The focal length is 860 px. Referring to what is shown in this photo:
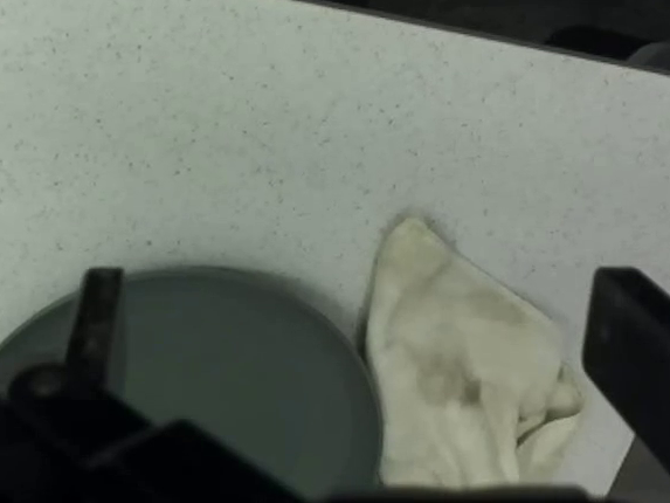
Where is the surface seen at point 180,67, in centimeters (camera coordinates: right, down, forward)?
(-7.9, -9.5, 43.3)

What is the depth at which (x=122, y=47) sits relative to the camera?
42.0 cm

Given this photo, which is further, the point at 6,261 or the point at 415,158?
the point at 415,158

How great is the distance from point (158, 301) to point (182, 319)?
0.020m

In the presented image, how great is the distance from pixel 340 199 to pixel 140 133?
12.0 centimetres

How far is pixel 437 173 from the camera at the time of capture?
501mm

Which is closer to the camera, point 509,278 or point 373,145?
point 373,145

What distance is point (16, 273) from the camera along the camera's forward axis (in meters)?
0.457

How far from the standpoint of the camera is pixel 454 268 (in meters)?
0.528

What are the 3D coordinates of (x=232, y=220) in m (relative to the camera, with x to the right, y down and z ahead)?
(-0.058, -0.017, 0.480)

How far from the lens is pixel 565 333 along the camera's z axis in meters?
0.577

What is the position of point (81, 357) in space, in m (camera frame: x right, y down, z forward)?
(-0.037, 0.016, 0.123)

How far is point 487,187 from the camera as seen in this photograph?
0.515 metres

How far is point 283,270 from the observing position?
19.78 inches

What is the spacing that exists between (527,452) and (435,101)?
0.234 meters

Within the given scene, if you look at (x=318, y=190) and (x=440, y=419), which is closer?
(x=318, y=190)

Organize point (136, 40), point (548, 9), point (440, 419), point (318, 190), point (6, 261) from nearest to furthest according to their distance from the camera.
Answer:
point (136, 40) < point (6, 261) < point (318, 190) < point (440, 419) < point (548, 9)

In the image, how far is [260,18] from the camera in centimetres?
43.4

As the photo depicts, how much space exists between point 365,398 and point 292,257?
95 millimetres

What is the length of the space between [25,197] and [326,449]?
0.245m

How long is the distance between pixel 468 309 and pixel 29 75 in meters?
0.292

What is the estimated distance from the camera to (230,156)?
18.20 inches

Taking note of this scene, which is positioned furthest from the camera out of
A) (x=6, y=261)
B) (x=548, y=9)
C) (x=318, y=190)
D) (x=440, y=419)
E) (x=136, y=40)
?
(x=548, y=9)
